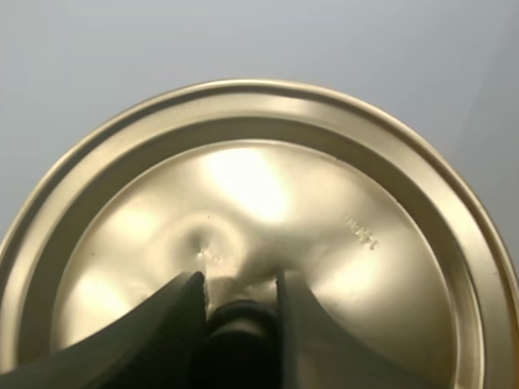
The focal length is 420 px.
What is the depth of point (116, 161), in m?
0.14
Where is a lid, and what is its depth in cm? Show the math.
Position in the image: (233, 181)
Edge pixels: (18, 216), (515, 276)
Size in the image = √((515 - 18)² + (276 - 216)²) = 501 px
Real size ≈ 16.4 cm
Distance from the camera = focal length · real size / size in the image = 420 · 16.4 / 501 = 13.7 cm
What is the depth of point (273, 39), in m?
0.44
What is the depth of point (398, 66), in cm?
48.9
